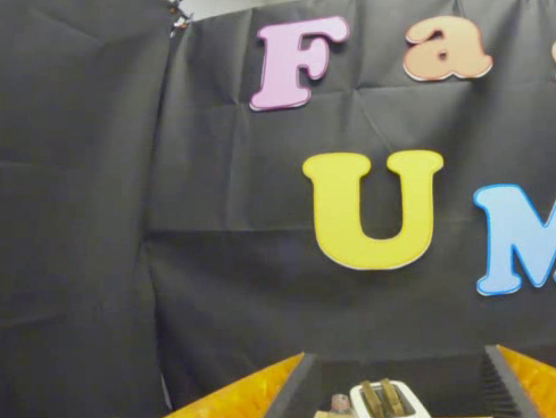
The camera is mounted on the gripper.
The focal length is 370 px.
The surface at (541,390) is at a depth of 81 mm.
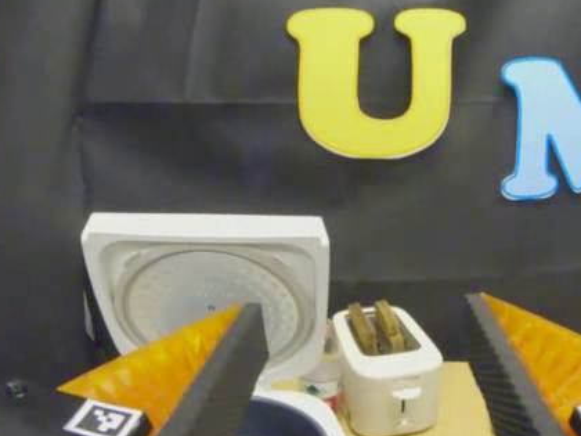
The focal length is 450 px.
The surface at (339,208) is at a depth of 902 mm.
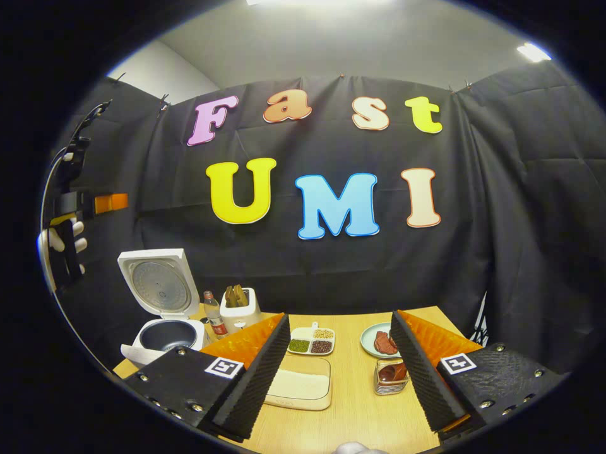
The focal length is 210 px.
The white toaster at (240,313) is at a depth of 547 mm.
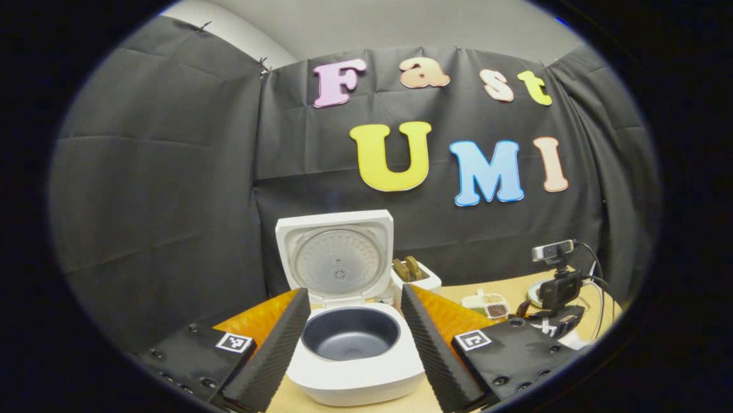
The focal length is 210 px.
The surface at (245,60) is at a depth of 770 mm.
